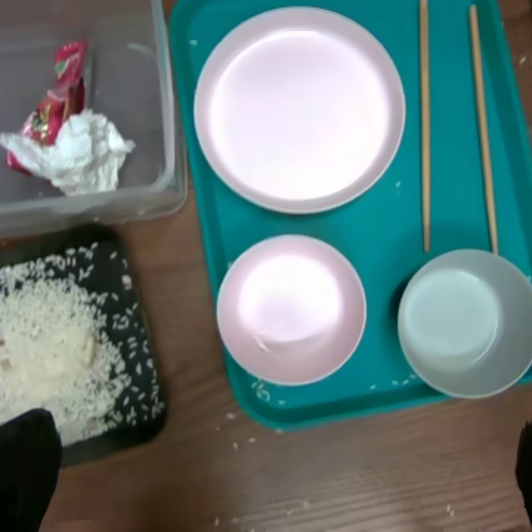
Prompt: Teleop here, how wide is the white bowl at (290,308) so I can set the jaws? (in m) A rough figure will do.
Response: 0.13 meters

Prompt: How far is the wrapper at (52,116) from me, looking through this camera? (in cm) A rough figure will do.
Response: 39 centimeters

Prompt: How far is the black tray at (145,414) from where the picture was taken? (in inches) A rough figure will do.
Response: 17 inches

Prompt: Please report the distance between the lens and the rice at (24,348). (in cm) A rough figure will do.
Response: 42 centimeters

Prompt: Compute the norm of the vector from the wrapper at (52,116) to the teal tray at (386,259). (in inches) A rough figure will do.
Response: 12 inches

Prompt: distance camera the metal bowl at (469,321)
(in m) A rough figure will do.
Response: 0.43 meters

